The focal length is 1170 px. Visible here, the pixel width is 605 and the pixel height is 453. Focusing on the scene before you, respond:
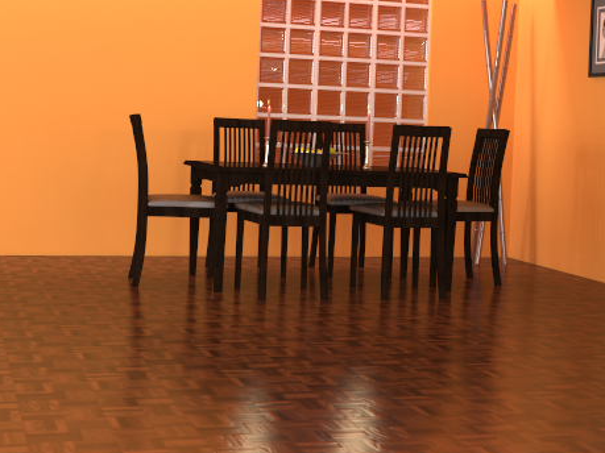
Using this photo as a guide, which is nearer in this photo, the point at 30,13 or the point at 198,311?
the point at 198,311

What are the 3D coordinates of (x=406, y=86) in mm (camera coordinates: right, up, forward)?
(634, 855, 7061)

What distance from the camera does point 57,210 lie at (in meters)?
6.52

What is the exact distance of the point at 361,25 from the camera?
694cm

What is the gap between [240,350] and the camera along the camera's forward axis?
405cm

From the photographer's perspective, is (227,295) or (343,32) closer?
(227,295)

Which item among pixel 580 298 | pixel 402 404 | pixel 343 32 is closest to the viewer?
pixel 402 404

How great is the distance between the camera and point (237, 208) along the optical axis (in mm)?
5542

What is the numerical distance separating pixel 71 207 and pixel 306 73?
1564 mm

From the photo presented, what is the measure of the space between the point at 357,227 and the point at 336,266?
0.86m

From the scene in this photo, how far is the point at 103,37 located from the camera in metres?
6.50

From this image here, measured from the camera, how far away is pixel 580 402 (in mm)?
3472

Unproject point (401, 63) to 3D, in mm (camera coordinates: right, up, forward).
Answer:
(602, 990, 7046)

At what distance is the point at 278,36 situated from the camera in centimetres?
680

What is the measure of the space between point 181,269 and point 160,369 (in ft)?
8.08

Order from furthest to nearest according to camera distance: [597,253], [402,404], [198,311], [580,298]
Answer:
[597,253] → [580,298] → [198,311] → [402,404]

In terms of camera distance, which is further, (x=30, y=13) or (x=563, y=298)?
(x=30, y=13)

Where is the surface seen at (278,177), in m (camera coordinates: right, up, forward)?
(-0.10, 0.22, 5.19)

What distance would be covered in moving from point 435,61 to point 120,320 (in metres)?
3.24

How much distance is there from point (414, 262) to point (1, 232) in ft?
7.51

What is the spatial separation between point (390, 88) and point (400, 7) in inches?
19.7

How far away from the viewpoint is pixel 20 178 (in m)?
6.45

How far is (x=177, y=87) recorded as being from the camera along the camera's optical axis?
262 inches
